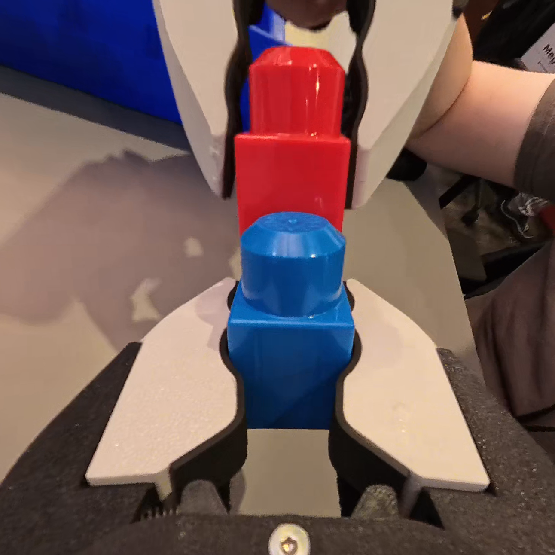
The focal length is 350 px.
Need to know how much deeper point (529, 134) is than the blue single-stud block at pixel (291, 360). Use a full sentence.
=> Behind the blue single-stud block at pixel (291, 360), at a greater camera distance, sits point (529, 134), by 9.1 inches.
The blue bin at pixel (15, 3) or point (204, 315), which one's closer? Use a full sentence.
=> Of point (204, 315) and the blue bin at pixel (15, 3), nearest the camera position is point (204, 315).
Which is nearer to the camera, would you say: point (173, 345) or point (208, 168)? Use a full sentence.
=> When point (173, 345) and point (208, 168) are compared by distance to the camera, the closer is point (173, 345).
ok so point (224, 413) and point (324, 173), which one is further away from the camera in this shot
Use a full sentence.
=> Seen from the camera, of point (224, 413) and point (324, 173) the further one is point (324, 173).
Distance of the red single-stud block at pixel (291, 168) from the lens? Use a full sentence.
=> The range from the camera to the red single-stud block at pixel (291, 168) is 3.9 inches.
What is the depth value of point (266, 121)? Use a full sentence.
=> The z-distance from the camera to point (266, 121) is 3.9 inches.
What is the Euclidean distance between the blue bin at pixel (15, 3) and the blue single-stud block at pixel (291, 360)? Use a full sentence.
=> The Euclidean distance from the blue bin at pixel (15, 3) to the blue single-stud block at pixel (291, 360) measures 10.9 inches.
